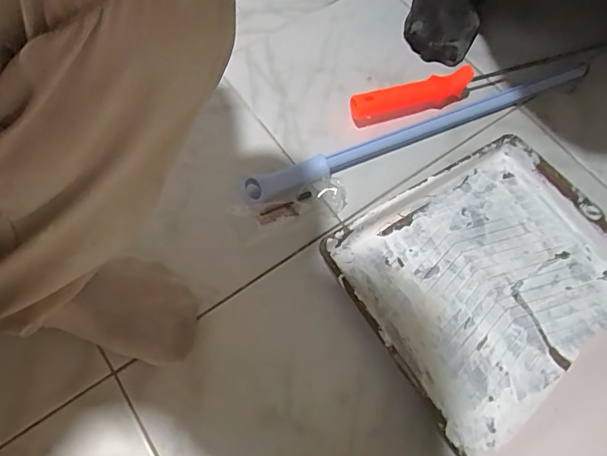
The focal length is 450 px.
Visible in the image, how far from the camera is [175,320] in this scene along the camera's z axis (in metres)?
0.474

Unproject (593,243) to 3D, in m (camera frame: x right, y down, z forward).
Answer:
(0.325, 0.018, 0.501)

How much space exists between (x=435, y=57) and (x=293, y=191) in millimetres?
302

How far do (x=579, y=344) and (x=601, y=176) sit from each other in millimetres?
243

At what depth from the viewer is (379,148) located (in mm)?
568

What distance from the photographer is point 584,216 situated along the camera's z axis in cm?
50.2

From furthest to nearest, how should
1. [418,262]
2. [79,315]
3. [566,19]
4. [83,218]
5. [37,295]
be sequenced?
[566,19], [418,262], [79,315], [37,295], [83,218]

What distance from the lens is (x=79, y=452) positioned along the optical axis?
1.442ft

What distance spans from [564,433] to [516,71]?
1.510 ft

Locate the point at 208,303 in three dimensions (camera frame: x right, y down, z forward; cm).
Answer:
(-10.8, 8.5, 50.5)

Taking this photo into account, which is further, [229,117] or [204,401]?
[229,117]

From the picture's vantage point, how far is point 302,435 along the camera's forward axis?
0.450 m

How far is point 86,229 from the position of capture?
30.6 cm

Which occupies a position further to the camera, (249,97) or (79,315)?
(249,97)

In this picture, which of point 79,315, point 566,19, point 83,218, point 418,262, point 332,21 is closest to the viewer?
point 83,218

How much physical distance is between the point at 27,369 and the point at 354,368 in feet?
1.159

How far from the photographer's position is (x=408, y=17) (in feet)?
2.194

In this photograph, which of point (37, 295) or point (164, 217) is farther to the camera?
point (164, 217)

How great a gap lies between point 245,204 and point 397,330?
0.223 m

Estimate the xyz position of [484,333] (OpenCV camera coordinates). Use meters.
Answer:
(0.189, 0.110, 0.468)

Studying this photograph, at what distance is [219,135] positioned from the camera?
58.4cm

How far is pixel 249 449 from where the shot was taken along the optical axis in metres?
0.446

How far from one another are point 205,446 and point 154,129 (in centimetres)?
34.9
